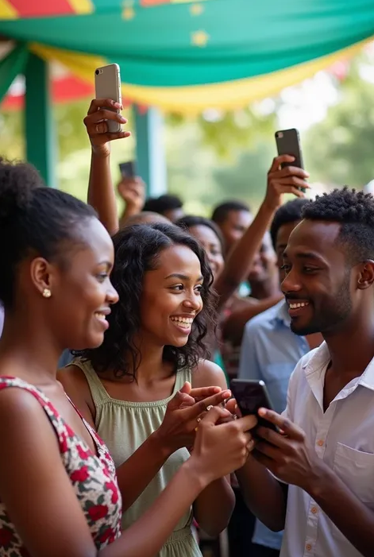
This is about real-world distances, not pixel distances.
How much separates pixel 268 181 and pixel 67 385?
1.47 meters

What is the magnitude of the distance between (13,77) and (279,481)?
390 centimetres

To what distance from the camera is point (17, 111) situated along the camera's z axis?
11.2 m

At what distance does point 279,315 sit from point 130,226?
3.23 ft

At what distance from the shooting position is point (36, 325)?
69.5 inches

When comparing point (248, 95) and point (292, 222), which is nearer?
point (292, 222)

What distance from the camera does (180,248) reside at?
8.70 feet

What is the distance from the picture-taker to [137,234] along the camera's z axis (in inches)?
106

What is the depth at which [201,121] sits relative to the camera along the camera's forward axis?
10.5m

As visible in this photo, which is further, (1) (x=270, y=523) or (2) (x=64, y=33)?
(2) (x=64, y=33)

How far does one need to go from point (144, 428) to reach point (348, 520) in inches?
30.0

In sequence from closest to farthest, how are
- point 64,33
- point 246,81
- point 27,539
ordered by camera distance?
point 27,539, point 64,33, point 246,81

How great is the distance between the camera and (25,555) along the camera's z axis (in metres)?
1.69

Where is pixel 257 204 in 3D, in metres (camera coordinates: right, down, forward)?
(2.61, -2.72, 26.08)

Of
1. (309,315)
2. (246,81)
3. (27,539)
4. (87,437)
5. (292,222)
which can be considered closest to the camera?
(27,539)

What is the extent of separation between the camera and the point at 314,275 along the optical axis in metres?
2.37

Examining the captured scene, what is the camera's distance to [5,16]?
537 centimetres

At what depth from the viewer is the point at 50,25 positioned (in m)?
5.02

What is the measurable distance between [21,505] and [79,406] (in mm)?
865

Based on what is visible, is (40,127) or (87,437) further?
(40,127)

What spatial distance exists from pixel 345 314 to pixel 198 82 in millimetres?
3936

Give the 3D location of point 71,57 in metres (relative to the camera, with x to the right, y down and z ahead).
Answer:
(-0.89, -1.70, 5.45)

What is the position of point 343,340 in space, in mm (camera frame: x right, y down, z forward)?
(525, 208, 2373)
